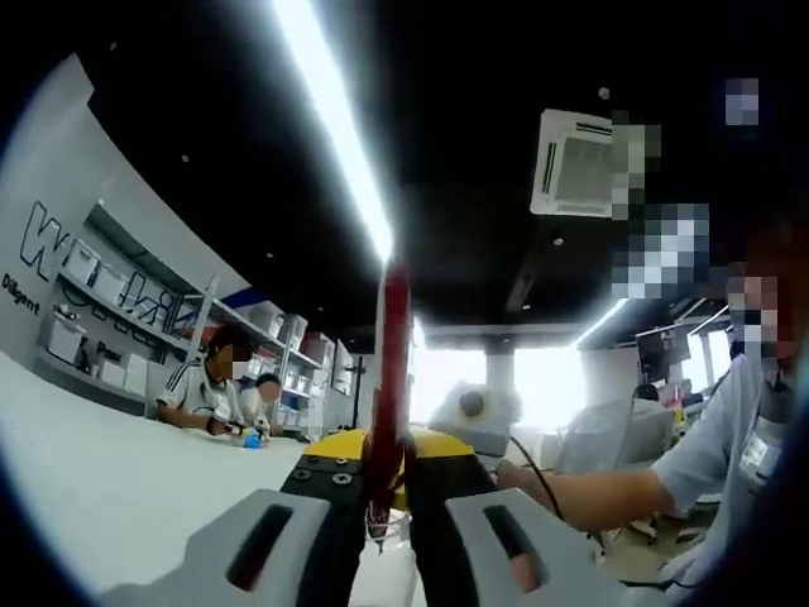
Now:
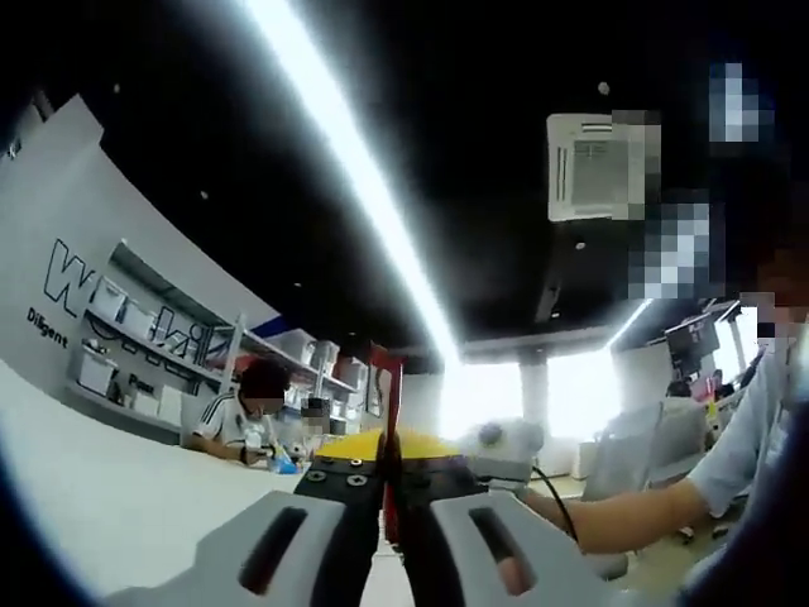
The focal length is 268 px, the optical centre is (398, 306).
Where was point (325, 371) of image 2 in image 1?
[292, 345]
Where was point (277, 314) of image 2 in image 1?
[248, 285]
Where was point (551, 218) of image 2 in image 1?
[533, 210]
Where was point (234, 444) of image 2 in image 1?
[199, 412]
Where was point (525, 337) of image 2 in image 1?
[494, 325]
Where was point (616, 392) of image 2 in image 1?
[581, 390]
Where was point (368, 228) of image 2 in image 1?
[346, 202]
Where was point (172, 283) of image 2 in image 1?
[145, 248]
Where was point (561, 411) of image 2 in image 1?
[525, 402]
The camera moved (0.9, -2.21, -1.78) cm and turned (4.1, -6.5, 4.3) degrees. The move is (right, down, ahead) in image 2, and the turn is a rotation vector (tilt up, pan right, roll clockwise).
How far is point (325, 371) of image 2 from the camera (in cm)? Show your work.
Same point in image 1: (292, 345)
Lens distortion: small
Without the rotation = (292, 345) rotated by (-4.1, 6.5, -4.3) degrees = (328, 370)
Shift in x = 328 − 325 = 3 px, too small to triangulate
Estimated depth ≈ 359.5 cm
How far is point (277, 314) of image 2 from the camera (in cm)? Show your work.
Same point in image 1: (248, 285)
Lens distortion: too large to triangulate
Estimated depth ≈ 361.9 cm
